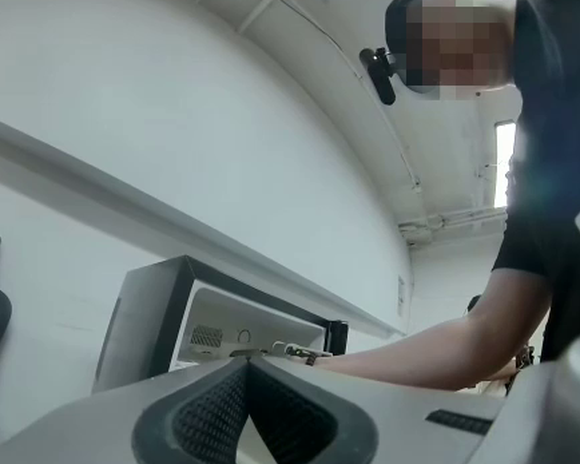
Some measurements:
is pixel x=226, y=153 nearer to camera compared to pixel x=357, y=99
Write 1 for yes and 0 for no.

1

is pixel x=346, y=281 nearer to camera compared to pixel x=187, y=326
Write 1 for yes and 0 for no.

0

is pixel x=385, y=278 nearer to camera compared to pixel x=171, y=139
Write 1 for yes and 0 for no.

0

